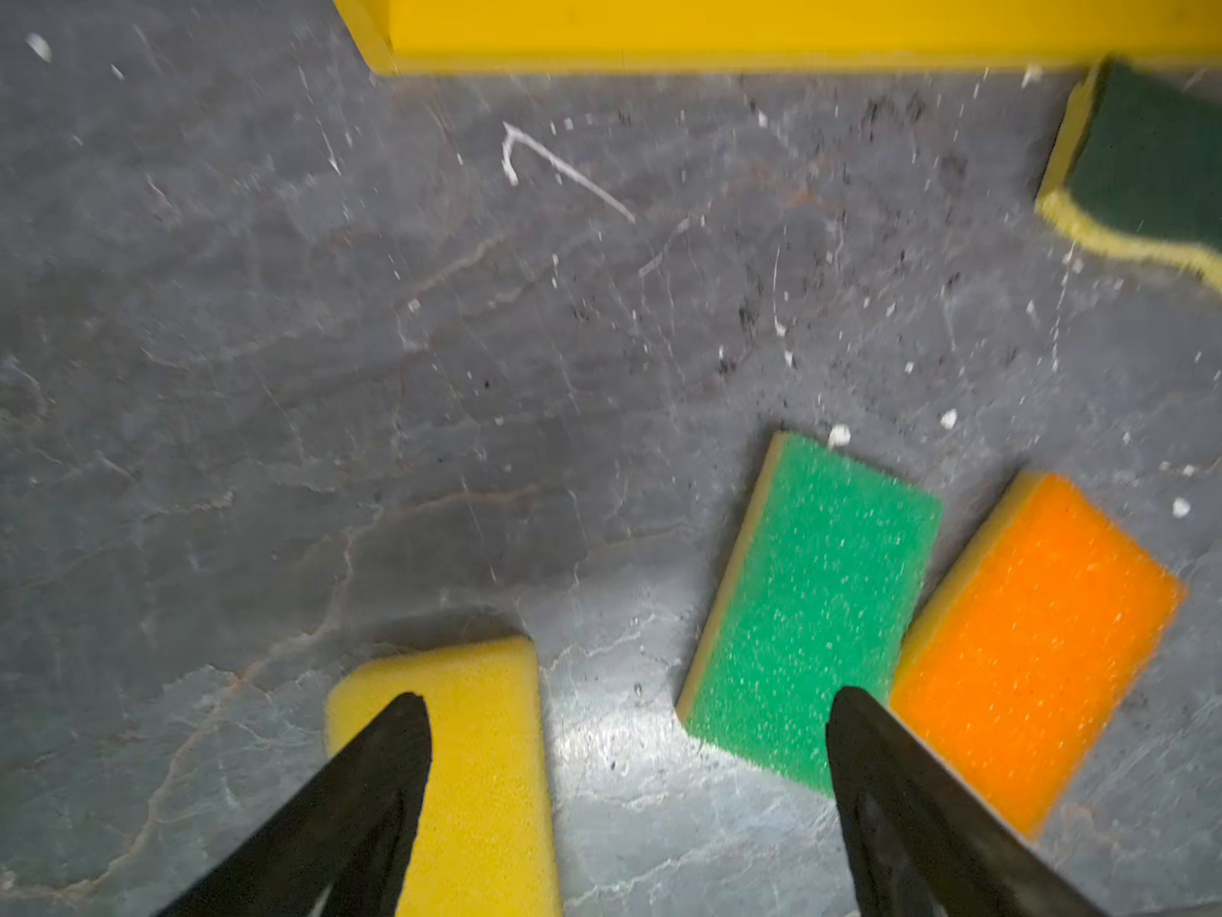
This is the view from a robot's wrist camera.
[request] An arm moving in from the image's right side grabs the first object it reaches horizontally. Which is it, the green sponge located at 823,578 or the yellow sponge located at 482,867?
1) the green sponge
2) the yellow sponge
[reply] 1
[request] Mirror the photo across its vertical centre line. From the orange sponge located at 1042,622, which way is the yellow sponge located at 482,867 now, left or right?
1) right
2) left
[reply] 1
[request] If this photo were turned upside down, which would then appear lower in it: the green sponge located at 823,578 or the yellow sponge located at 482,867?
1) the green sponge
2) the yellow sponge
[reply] 1
